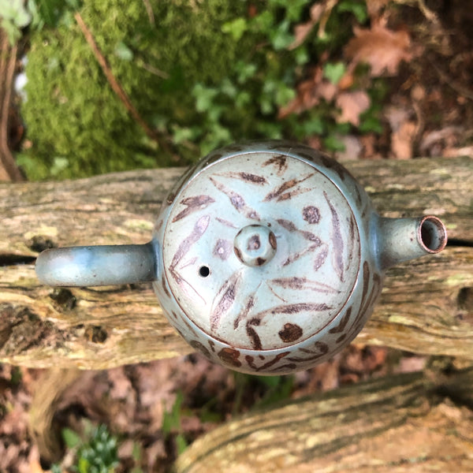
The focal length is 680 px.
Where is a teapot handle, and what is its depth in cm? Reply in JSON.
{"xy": [97, 265], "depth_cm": 27.0}
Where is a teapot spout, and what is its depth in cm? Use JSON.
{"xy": [408, 239], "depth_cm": 27.5}
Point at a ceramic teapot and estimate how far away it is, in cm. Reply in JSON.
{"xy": [260, 258], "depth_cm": 26.0}
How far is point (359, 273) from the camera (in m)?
0.28
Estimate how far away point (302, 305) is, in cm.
27.5
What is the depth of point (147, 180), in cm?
38.5
